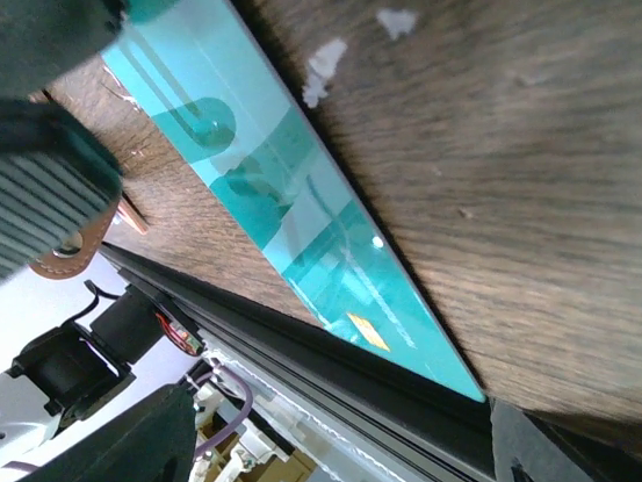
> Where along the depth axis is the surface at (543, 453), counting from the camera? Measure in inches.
2.8 in
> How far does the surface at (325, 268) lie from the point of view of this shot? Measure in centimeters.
8.8 cm
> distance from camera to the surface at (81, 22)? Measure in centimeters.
6.7 cm
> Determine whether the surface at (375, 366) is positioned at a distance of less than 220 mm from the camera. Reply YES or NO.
YES
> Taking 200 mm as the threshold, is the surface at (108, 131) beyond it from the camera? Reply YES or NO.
NO
